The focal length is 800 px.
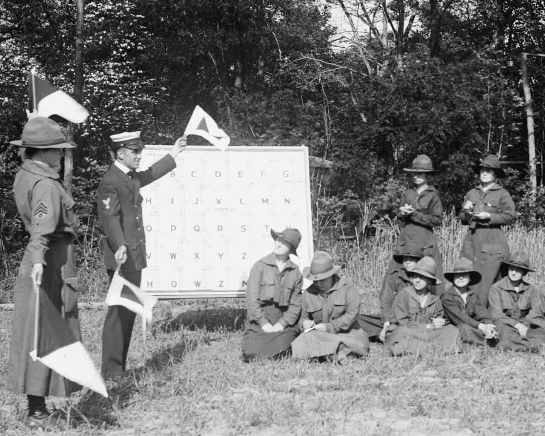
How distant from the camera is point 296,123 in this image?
19531mm

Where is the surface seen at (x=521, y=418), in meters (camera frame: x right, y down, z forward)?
(1.48, 1.19, 4.72)

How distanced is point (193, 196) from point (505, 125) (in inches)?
394

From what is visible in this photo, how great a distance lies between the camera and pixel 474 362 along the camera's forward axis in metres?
6.39

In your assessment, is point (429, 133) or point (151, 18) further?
point (151, 18)

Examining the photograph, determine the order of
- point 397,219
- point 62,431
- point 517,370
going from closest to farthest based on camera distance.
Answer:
point 62,431 → point 517,370 → point 397,219

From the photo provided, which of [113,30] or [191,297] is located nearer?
[191,297]

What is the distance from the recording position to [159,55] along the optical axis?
2091 cm

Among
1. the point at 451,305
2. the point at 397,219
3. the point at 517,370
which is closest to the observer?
the point at 517,370

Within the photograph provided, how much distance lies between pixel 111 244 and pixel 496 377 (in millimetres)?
2997

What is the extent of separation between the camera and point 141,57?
20781mm

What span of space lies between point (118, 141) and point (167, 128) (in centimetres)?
1479

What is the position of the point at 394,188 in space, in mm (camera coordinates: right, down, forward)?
(2206, -526, 14359)

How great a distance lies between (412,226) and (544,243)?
16.5 ft

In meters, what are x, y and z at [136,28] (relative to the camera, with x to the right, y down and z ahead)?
(-3.67, -5.10, 21.42)

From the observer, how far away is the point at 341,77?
1914cm

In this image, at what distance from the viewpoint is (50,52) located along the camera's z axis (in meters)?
19.3

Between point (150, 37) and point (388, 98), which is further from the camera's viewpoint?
point (150, 37)

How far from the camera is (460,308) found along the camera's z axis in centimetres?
727

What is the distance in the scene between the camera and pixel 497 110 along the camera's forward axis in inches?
621

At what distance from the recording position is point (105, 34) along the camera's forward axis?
19.2m

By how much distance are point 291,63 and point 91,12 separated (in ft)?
17.1

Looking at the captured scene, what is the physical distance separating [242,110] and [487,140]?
625 cm
